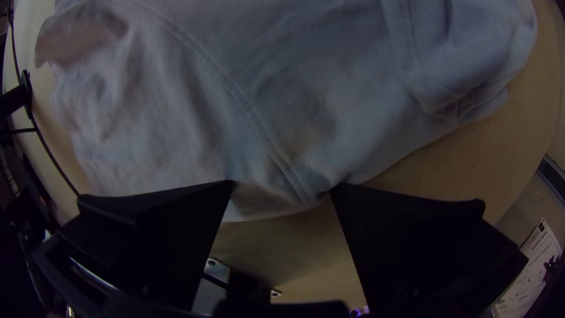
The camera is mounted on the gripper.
Question: The surface at (208, 287) is further than the surface at (246, 160) by how much?
Answer: 3.6 cm.

Question: Is it the surface at (178, 167) or the surface at (332, 64) that's closer to the camera?
Answer: The surface at (332, 64).

Question: From the surface at (246, 160), how far is the surface at (359, 116)?
Answer: 6.0 cm.

Question: How far away does the surface at (131, 37) sit from the point where this was shot?
Answer: 7.5 cm.

